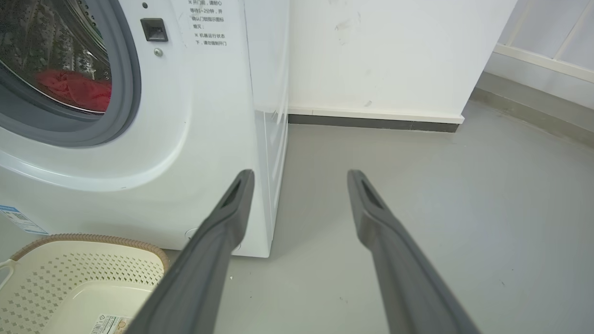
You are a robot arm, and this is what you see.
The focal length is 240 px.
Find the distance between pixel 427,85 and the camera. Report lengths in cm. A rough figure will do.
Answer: 82 cm
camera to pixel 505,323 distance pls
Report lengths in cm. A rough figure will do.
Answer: 46 cm
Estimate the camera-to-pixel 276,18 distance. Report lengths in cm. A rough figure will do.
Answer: 40 cm
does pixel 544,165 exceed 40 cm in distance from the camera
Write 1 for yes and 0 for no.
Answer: 1
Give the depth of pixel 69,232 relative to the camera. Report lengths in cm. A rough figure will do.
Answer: 52 cm
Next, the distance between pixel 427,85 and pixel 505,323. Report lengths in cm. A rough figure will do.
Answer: 70 cm
